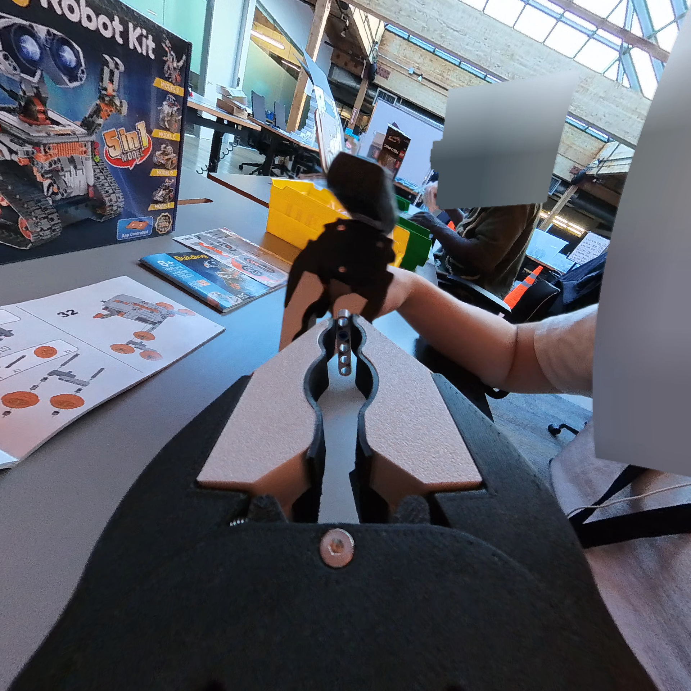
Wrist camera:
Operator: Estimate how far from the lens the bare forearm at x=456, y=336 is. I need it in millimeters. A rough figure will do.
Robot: 399 millimeters
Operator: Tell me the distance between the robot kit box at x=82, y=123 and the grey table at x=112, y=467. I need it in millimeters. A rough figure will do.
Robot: 306 millimeters
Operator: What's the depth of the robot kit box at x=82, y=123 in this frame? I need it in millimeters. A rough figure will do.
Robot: 263 millimeters
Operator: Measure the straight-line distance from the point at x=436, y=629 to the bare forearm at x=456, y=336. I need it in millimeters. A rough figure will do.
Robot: 388 millimeters
